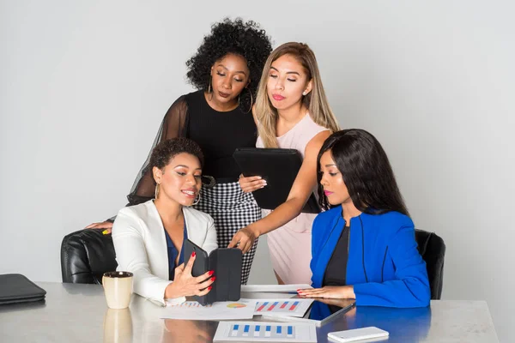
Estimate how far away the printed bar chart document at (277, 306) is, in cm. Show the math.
Endpoints: (248, 299), (313, 299)
Real size ≈ 21.3 cm
Size in pixels = 313 - 248 = 65 px
Focal length ≈ 700 px
Depth = focal length · real size / size in pixels = 700 · 21.3 / 65 = 229.4 cm
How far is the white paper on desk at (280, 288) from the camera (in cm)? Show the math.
Endpoints: (240, 288), (310, 287)
Real size ≈ 25.8 cm
Size in pixels = √((310 - 240)² + (288 - 287)²) = 70 px
Depth = focal length · real size / size in pixels = 700 · 25.8 / 70 = 258.0 cm
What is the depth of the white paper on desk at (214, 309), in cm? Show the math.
Endpoints: (162, 311), (254, 309)
Real size ≈ 29.8 cm
Size in pixels = √((254 - 162)² + (311 - 309)²) = 92 px
Depth = focal length · real size / size in pixels = 700 · 29.8 / 92 = 226.7 cm
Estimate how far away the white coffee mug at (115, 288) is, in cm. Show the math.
Endpoints: (117, 271), (117, 309)
Real size ≈ 12.4 cm
Size in pixels = 309 - 271 = 38 px
Depth = focal length · real size / size in pixels = 700 · 12.4 / 38 = 228.4 cm
